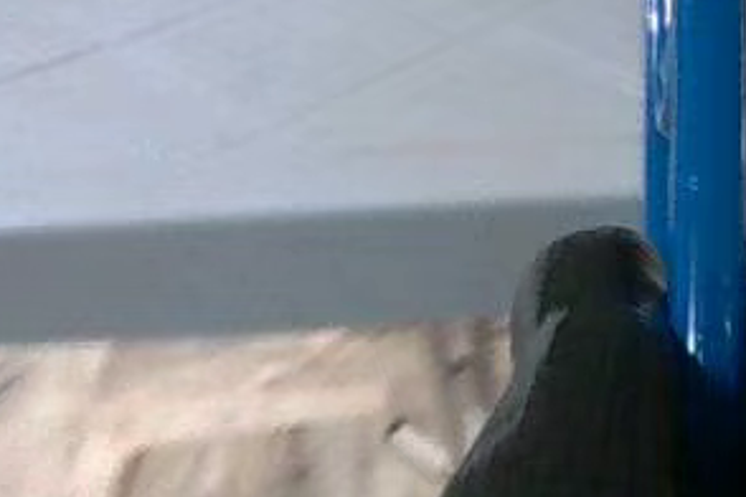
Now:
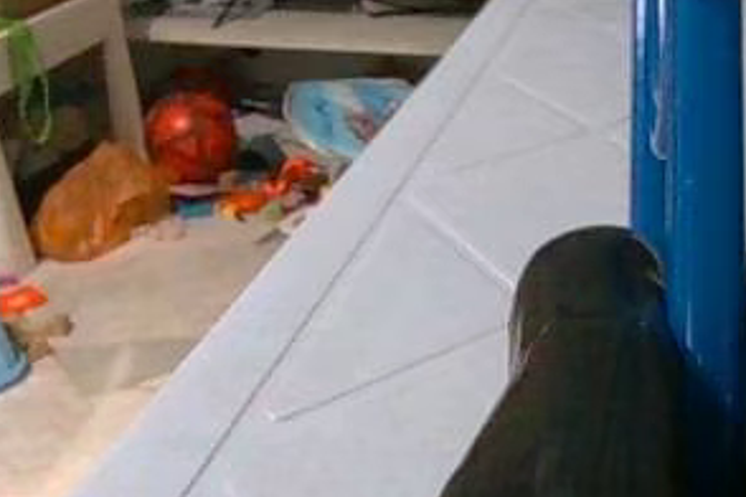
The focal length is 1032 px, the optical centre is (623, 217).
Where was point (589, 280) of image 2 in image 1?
on the gripper
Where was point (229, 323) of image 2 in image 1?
out of view
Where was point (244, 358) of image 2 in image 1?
out of view
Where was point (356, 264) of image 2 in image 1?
out of view
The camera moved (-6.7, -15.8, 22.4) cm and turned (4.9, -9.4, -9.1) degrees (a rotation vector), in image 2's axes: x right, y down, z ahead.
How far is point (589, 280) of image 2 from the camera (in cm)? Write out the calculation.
In image 1: it moves with the camera, so can't triangulate
Depth by eye ~ 8.2 cm
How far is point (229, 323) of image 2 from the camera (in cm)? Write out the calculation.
In image 1: out of view, so can't triangulate
Depth by eye ~ 32.8 cm
